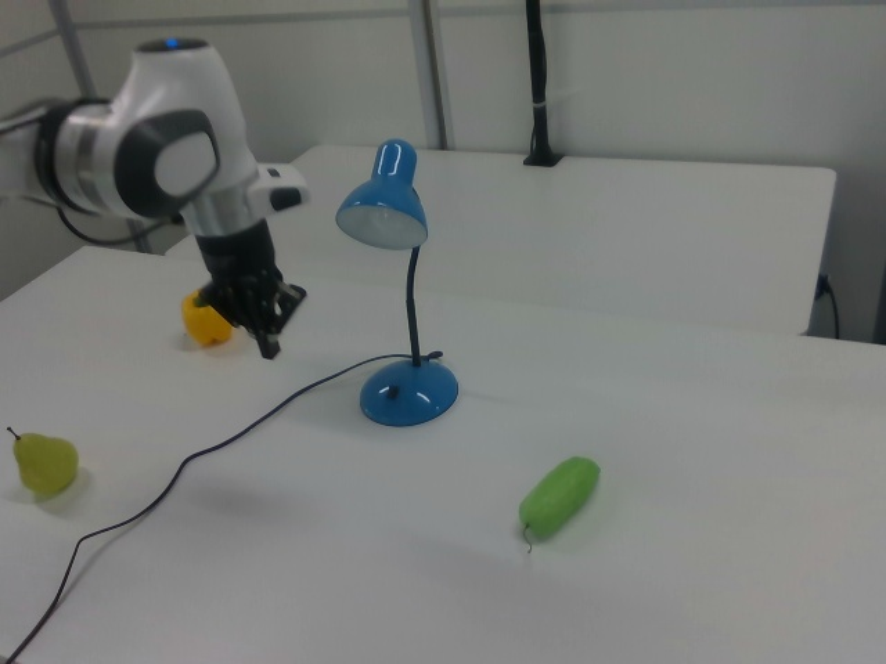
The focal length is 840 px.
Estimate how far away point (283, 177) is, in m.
0.856
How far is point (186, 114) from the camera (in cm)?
74.6
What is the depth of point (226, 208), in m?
0.823
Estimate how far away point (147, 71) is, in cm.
74.0
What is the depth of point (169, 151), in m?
0.720
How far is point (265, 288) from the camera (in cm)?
90.1
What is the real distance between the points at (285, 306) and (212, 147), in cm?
20.3
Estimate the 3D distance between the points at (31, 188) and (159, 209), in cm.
12.4
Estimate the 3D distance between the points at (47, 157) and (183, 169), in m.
0.119
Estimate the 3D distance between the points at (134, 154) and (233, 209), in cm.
13.6
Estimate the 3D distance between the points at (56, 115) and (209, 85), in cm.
13.7
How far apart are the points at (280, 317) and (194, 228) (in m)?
0.136
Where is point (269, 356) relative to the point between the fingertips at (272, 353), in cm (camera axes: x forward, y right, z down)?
-1.3, -0.1, 0.3
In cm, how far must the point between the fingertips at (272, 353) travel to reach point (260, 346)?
2.2
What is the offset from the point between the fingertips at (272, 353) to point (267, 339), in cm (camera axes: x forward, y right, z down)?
-2.3, 0.0, -1.6
